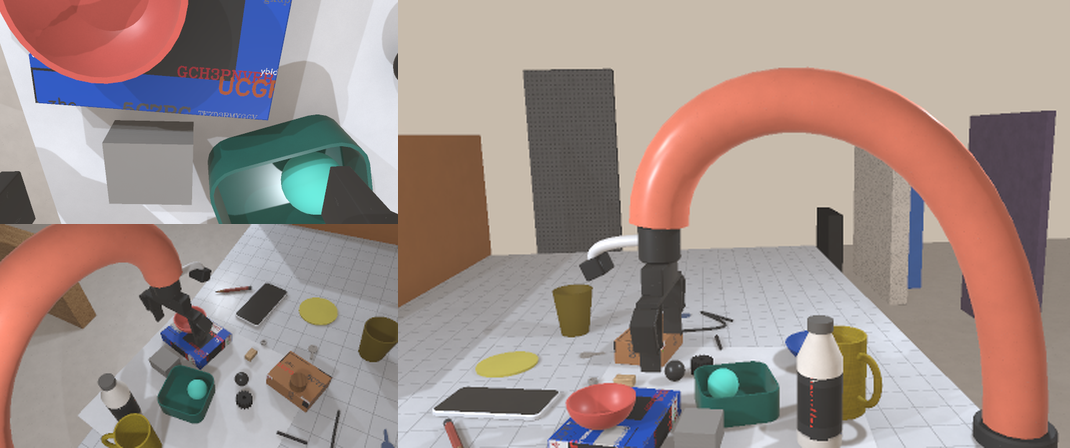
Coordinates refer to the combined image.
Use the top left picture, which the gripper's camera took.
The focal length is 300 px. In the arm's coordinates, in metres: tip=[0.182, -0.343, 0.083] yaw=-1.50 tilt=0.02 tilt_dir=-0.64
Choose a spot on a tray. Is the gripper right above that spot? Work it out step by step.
Tray: pixel (263, 183)
Where the gripper would land: (183, 109)
Gap right in the image ≈ 0.059 m
Gap up in the image ≈ -0.077 m
Image right, in the arm's axes = (cos(yaw), sin(yaw)) = (cos(-1.50), sin(-1.50)) = (0.071, -0.997)
Image up, in the arm's axes = (-sin(yaw), cos(yaw)) = (0.997, 0.071)
Move = gap right × image right + gap up × image up = 0.059 × (0.071, -0.997) + (-0.077) × (0.997, 0.071) = (-0.073, -0.064) m
New position = tip + move = (0.182, -0.343) + (-0.073, -0.064) = (0.109, -0.407) m
Distance to move = √((-0.073)² + (-0.064)²) = 0.097 m
Lined up (within 0.02 m)? 0.097 ≥ 0.02, so no
